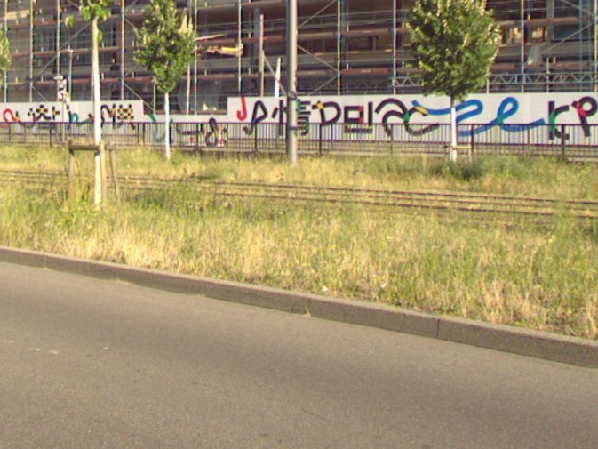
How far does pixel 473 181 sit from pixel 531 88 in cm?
2248

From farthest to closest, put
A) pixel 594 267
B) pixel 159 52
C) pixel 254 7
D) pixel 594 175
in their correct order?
pixel 254 7, pixel 159 52, pixel 594 175, pixel 594 267

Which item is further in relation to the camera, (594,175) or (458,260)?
(594,175)

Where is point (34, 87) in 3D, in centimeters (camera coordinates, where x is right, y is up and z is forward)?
(-1801, 892, 5822)

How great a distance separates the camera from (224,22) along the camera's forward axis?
5758 cm

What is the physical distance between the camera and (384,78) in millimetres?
48033

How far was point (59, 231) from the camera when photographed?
31.3 ft

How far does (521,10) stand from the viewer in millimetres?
49493

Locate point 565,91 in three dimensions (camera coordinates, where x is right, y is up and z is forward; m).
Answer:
(12.18, 6.16, 44.02)

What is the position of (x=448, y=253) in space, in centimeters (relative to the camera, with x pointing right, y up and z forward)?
(143, -26, 937)

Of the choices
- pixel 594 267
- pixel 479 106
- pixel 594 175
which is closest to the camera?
pixel 594 267

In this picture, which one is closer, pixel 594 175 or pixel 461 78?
pixel 594 175

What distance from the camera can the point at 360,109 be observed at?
41.2m

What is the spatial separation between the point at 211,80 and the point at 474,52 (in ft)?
93.6

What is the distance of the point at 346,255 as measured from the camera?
29.8 ft

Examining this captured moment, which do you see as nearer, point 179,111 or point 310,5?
point 310,5

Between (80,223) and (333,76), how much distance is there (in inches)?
1514

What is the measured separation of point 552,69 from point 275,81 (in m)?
12.7

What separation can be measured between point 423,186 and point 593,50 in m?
24.0

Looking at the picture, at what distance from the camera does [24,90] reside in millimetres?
60880

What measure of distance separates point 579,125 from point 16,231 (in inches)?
999

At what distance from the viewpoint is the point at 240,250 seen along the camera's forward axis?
9001 mm

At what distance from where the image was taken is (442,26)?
24.7m
